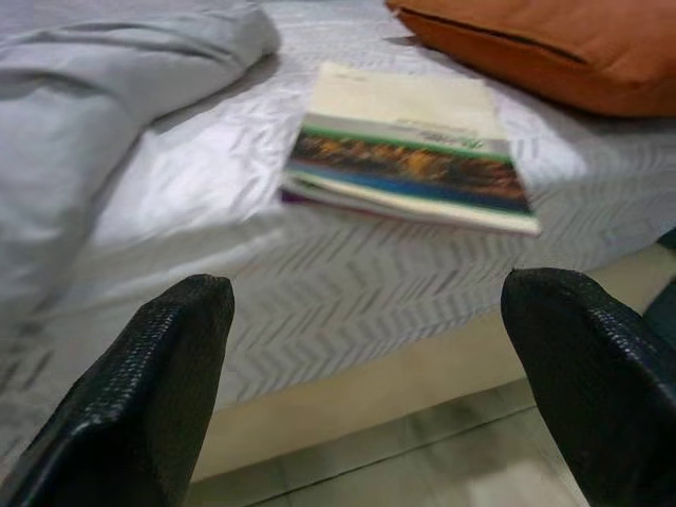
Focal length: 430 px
How much depth separates the book at column 407, row 149 from the surface at column 472, row 76? By about 19.1 cm.
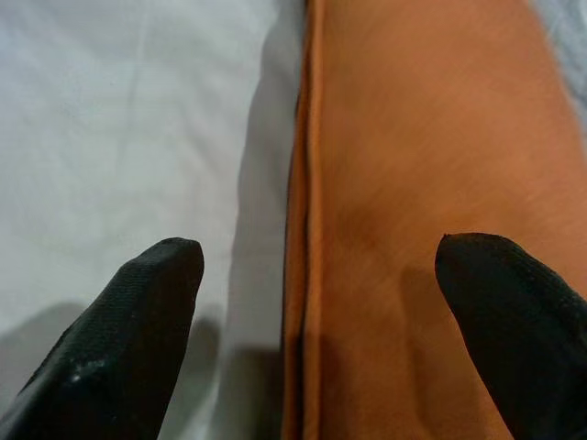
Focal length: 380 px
How much depth separates the orange fabric at column 412, row 165 from the surface at column 249, row 148? By about 5.5 cm.
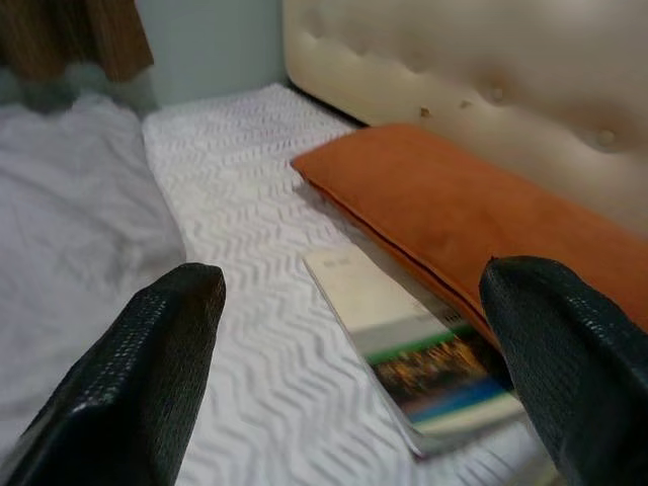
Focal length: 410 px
How much depth separates the surface at column 377, row 405 from the surface at column 342, row 314? By about 8.0 cm.
